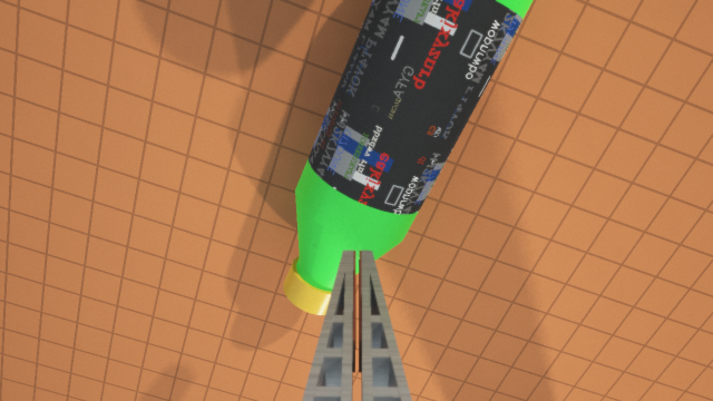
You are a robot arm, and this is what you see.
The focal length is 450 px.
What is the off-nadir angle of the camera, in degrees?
approx. 24 degrees
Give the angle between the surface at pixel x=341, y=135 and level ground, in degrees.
approx. 44 degrees
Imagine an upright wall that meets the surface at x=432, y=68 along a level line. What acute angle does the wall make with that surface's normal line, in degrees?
approx. 1 degree
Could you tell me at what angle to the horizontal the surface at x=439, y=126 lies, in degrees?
approx. 29 degrees
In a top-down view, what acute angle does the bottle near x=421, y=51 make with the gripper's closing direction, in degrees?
approx. 67 degrees
